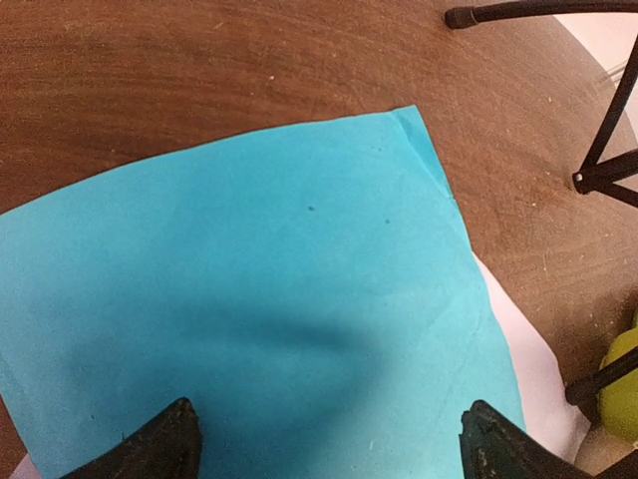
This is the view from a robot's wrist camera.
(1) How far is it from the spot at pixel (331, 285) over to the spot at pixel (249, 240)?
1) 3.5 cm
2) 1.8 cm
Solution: 1)
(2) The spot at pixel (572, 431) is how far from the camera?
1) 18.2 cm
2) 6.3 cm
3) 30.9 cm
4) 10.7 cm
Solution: 1)
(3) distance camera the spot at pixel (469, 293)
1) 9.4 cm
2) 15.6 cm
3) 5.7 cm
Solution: 2)
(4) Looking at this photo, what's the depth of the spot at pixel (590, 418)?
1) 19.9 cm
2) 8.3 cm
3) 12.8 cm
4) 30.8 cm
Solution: 1)
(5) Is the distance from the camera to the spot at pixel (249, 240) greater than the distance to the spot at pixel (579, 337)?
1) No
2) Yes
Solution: 1)
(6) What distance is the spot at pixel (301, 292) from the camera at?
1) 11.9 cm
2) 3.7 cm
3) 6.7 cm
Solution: 1)
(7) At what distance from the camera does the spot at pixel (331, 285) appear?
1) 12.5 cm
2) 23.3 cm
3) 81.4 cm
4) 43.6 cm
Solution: 1)
